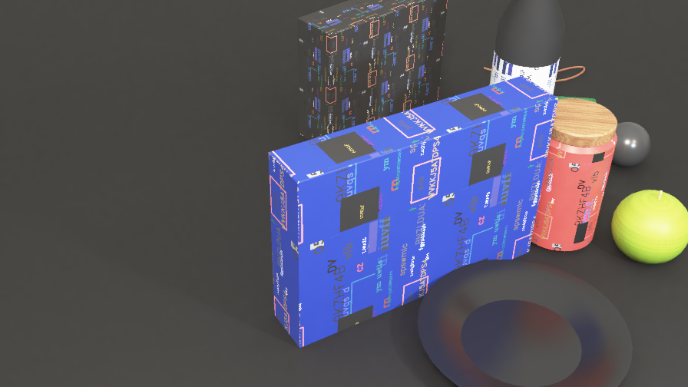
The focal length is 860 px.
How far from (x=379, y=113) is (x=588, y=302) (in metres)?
0.40

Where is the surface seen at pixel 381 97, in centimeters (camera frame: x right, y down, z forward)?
(4.8, -12.5, 112.1)

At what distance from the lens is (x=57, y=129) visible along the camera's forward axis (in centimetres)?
113.5

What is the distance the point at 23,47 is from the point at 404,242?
2.570 ft

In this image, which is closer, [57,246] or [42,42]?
[57,246]

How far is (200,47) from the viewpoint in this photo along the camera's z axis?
1332 mm

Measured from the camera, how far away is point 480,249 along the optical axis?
35.41 inches

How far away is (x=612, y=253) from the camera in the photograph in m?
0.95

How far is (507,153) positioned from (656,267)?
0.23 metres

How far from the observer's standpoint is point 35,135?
44.17 inches

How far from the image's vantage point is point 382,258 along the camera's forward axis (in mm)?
823

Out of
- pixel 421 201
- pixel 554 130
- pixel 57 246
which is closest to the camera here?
pixel 421 201

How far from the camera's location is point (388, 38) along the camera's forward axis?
1077 millimetres

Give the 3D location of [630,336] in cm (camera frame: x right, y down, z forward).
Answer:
(27.3, 13.6, 82.1)

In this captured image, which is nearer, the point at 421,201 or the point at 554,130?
the point at 421,201

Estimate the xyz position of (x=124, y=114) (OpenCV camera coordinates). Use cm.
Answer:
(-29.7, -10.8, 117.0)

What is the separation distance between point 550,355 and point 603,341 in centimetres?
5.4

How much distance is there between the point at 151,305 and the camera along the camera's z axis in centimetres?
87.2

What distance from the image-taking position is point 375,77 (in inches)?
43.13

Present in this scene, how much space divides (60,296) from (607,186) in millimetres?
647

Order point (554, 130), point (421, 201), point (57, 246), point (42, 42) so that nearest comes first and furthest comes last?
point (421, 201)
point (554, 130)
point (57, 246)
point (42, 42)

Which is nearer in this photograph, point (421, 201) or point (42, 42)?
point (421, 201)

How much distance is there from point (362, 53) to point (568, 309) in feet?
1.31
